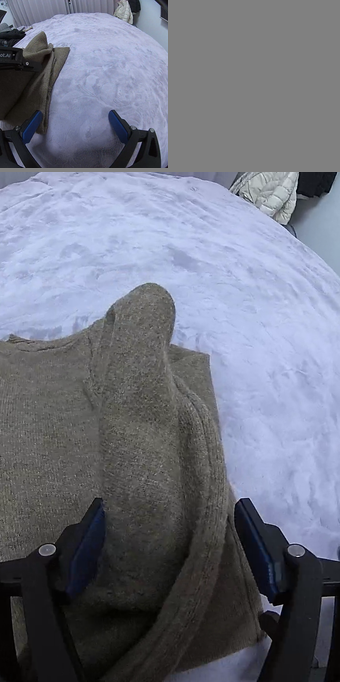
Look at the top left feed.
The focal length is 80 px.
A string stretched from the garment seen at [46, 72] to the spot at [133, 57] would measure twenty-five centimetres.
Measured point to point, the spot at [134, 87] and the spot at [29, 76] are twenty-one centimetres apart.
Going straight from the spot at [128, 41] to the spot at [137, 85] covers twenty-three centimetres.
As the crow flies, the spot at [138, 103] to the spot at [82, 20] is sixty-eight centimetres.
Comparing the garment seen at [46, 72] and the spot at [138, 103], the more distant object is the garment seen at [46, 72].
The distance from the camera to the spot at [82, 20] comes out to forty-nine centimetres.
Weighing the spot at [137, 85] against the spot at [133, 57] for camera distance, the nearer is the spot at [137, 85].
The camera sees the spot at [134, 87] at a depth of fourteen centimetres.
